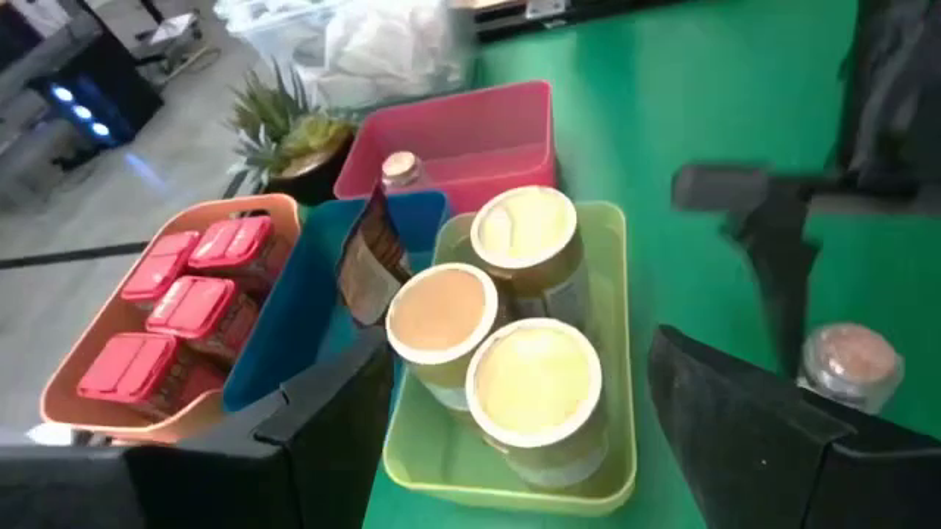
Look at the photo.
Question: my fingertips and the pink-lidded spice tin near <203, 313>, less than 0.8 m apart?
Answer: yes

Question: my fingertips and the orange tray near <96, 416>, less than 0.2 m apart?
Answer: no

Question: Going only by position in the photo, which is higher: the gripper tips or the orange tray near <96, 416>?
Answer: the gripper tips

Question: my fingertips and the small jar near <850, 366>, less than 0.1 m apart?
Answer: no

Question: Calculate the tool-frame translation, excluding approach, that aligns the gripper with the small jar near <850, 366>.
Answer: right by 0.174 m, down by 0.068 m

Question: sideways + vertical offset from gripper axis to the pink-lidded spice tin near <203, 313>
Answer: left by 0.218 m, down by 0.100 m

